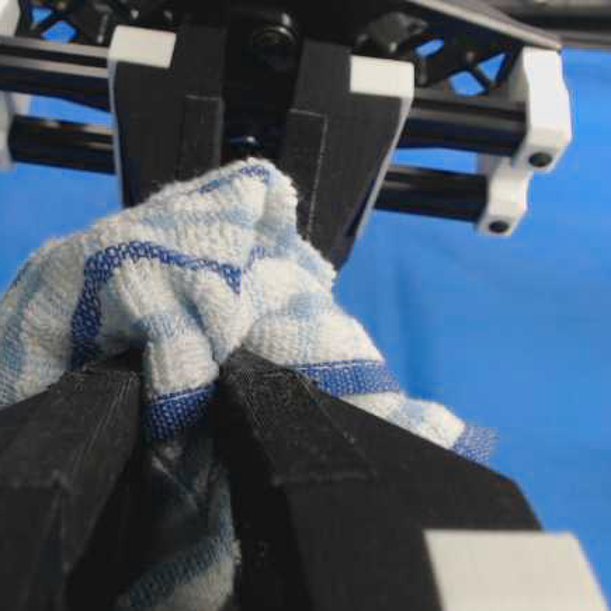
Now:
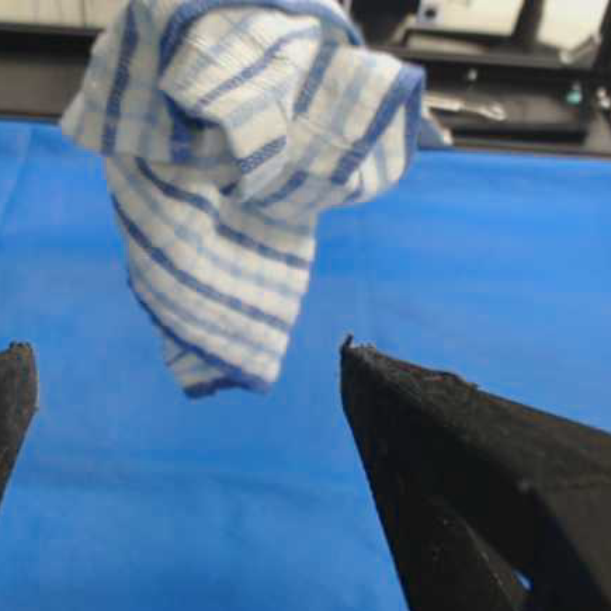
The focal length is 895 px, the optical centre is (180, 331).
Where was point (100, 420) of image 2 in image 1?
hidden
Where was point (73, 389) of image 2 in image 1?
hidden
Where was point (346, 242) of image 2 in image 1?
hidden
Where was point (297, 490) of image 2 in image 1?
hidden
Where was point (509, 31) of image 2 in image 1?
out of view
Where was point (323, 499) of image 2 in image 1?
hidden
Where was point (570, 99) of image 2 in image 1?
out of view
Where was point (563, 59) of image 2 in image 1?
out of view
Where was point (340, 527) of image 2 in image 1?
hidden
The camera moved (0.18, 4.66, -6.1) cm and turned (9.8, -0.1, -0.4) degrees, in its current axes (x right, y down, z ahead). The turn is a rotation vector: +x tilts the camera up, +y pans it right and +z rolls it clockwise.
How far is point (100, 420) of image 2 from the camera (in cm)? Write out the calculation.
Same point in image 1: hidden, so can't triangulate
Depth ≈ 51.5 cm
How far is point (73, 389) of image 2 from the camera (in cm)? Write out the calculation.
Same point in image 1: hidden, so can't triangulate
Depth ≈ 53.3 cm
